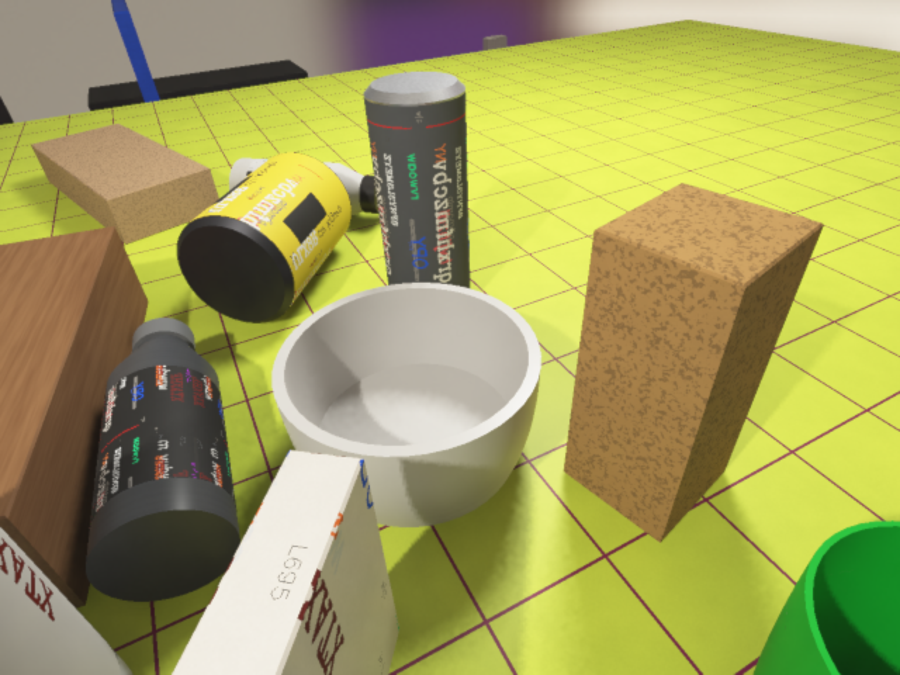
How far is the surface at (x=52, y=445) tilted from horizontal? 90 degrees.
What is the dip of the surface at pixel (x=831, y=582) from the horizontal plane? 88 degrees.
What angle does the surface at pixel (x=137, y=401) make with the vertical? 83 degrees.
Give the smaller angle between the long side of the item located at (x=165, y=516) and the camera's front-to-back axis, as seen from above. 21 degrees.
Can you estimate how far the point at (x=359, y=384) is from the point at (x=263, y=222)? 0.110 m.
